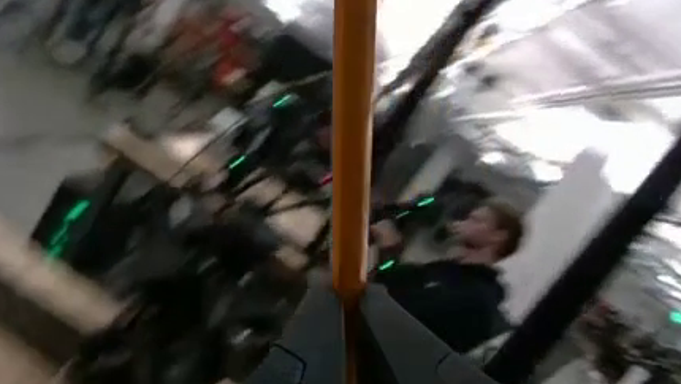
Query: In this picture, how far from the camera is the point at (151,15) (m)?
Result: approximately 4.32 m
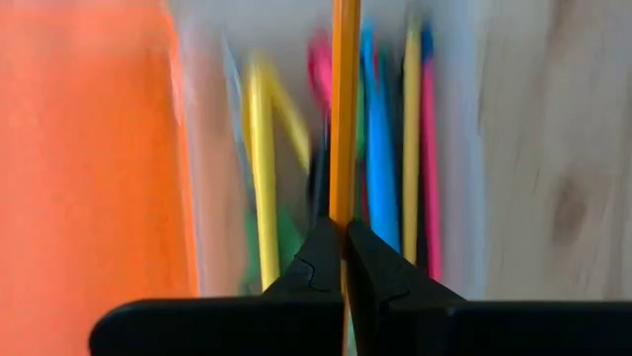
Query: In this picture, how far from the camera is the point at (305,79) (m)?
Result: approximately 0.17 m
